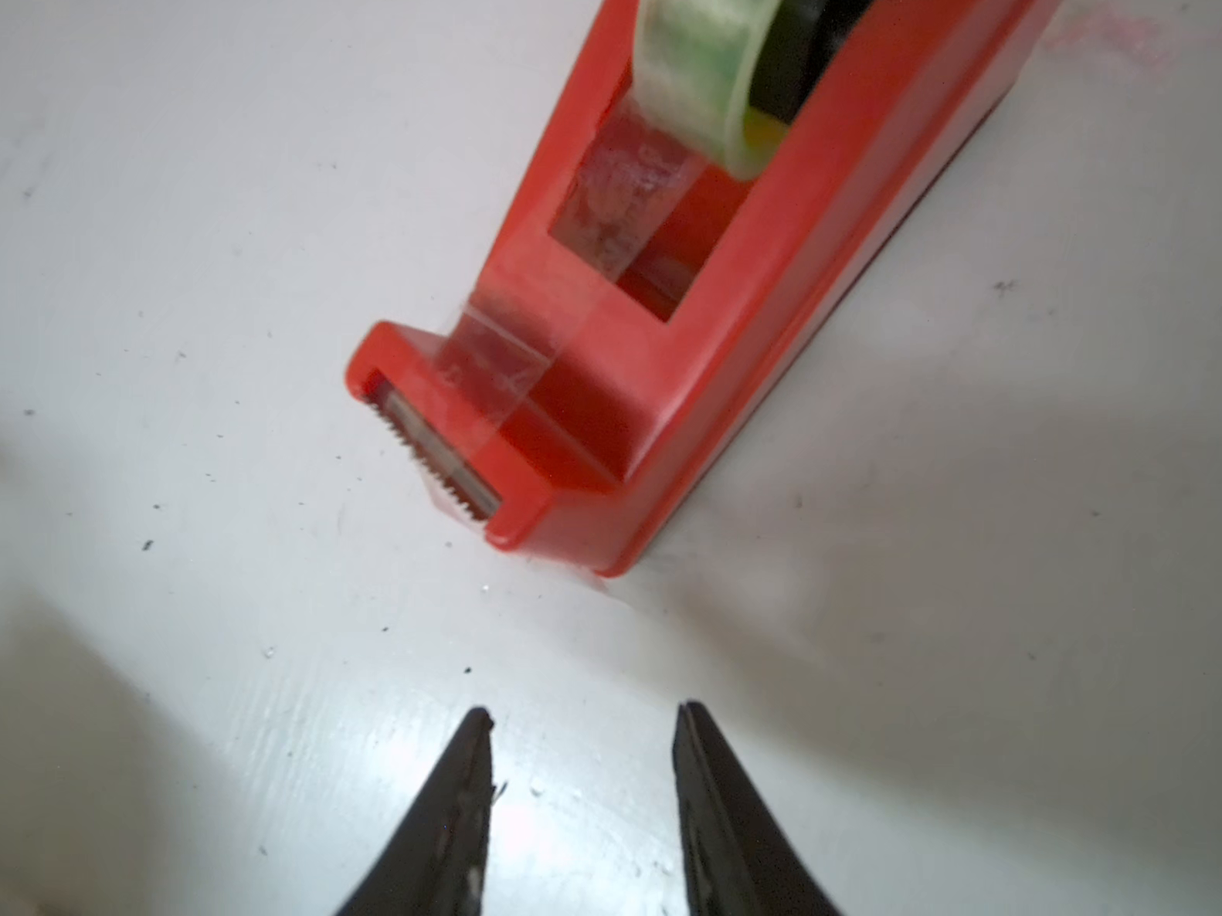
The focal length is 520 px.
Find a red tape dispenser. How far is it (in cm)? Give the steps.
Pixel: (673, 334)
Edge pixels: (560, 97), (832, 311)
Size in the image = sqrt((832 - 560)^2 + (311 - 97)^2) = 346 px
True size: about 6.7 cm
Distance = focal length * true size / size in the image = 520 * 6.7 / 346 = 10.1 cm
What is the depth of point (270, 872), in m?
0.155
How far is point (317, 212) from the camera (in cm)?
18.3
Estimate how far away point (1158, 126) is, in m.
0.120
